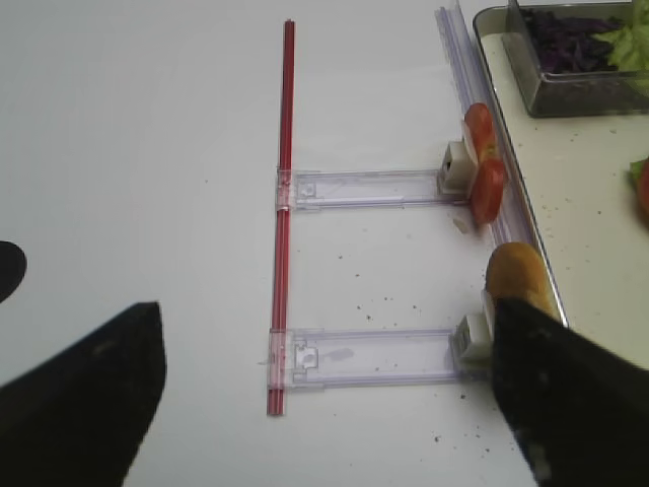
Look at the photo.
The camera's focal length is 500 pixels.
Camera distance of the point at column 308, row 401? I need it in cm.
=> ~29.5 centimeters
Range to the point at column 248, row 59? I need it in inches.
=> ~17.1 inches
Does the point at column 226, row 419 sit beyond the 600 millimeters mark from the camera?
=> no
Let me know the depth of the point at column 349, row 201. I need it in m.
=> ~0.361 meters
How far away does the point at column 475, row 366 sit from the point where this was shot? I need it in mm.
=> ~294 millimeters
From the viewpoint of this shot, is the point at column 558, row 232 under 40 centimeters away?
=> yes
